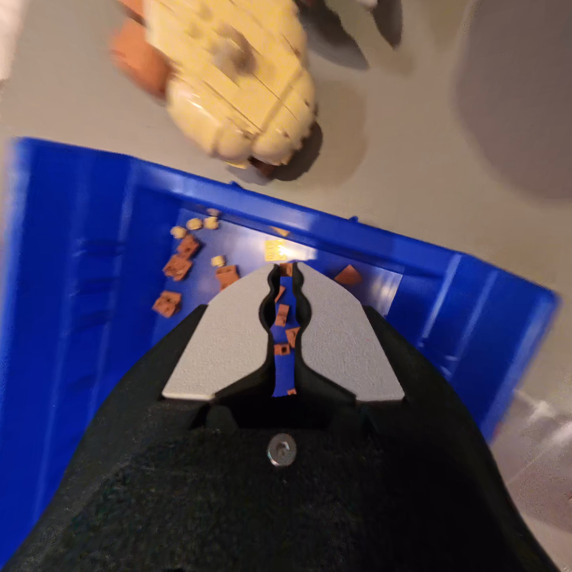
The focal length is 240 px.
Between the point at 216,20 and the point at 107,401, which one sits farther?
the point at 216,20

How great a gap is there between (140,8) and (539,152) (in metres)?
0.254

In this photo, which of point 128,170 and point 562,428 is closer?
point 128,170

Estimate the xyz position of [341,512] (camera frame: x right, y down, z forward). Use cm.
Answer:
(1.0, 3.9, 4.1)

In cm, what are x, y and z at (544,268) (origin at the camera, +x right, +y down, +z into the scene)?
(18.9, -1.3, 17.6)

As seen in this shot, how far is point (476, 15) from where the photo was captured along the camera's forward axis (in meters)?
0.159

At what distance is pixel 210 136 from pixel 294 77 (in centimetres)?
4.8

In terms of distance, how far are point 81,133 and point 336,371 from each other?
0.267m

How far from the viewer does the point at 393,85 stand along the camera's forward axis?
0.556 ft

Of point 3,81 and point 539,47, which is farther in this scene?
point 3,81

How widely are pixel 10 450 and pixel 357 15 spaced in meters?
0.342

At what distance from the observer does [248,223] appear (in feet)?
0.569

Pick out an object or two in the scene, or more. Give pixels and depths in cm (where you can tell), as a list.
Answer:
- blue bin [77,247]: 12.8 cm
- yellow plate [275,250]: 19.0 cm
- small brown brick [286,270]

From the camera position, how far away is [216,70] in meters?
0.108

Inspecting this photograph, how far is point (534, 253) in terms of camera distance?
17.5 cm

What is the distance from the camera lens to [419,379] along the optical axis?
67 mm

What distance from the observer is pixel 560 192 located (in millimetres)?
168

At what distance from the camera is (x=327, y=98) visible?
17.5cm
